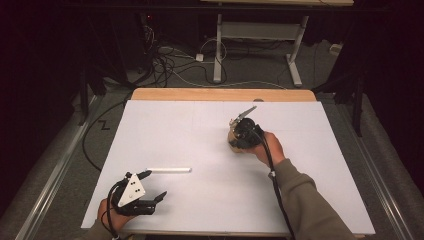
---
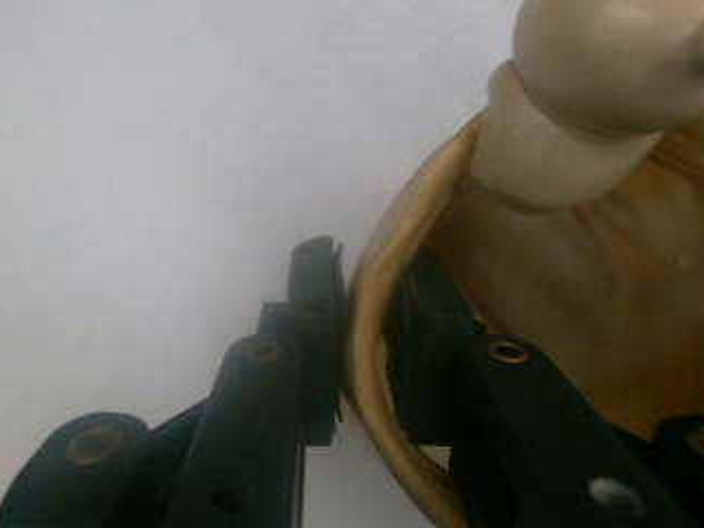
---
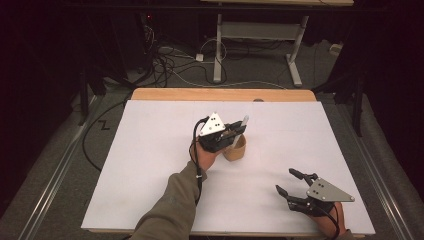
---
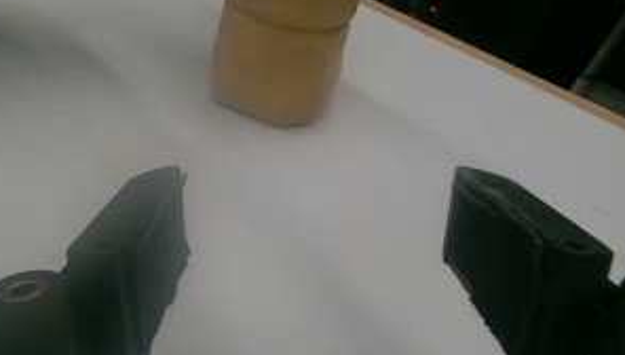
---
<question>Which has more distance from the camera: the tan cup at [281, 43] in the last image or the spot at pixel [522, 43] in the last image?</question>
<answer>spot at pixel [522, 43] in the last image</answer>
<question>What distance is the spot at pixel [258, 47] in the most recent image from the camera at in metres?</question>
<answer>0.230</answer>
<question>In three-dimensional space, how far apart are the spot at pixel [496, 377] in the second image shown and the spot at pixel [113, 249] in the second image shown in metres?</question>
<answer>0.125</answer>
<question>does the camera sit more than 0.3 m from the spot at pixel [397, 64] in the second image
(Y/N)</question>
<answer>N</answer>
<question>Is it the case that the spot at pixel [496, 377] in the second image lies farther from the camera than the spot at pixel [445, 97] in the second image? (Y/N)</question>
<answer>N</answer>
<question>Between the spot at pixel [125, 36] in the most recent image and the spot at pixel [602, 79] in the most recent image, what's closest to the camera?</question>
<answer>spot at pixel [125, 36] in the most recent image</answer>
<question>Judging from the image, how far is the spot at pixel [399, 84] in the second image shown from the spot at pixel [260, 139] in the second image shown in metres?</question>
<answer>0.051</answer>
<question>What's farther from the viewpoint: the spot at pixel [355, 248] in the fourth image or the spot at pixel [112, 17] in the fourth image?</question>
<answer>spot at pixel [112, 17] in the fourth image</answer>
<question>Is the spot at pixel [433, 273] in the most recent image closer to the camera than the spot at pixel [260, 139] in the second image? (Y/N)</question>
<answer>N</answer>
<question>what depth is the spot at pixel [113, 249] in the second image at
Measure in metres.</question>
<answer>0.146</answer>
